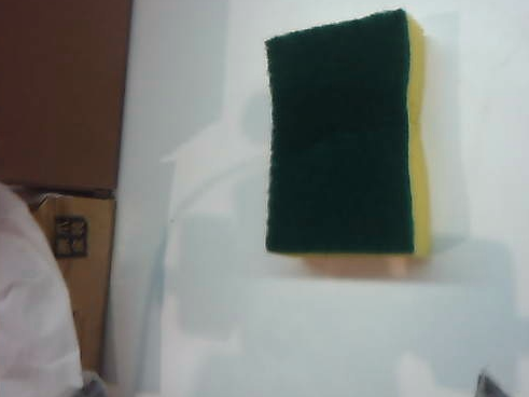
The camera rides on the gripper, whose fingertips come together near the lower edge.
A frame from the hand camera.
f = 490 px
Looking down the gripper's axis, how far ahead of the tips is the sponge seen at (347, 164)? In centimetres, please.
Approx. 12.5 centimetres.

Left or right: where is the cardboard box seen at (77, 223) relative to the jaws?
Left, I think.

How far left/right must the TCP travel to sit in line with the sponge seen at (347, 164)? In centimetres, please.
About 1.0 centimetres right, I think.

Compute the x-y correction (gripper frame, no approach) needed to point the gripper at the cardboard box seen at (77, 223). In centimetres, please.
It's 14.3 centimetres left and 8.1 centimetres down.

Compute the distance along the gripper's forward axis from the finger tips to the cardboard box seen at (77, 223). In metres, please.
Around 0.164 metres to go.

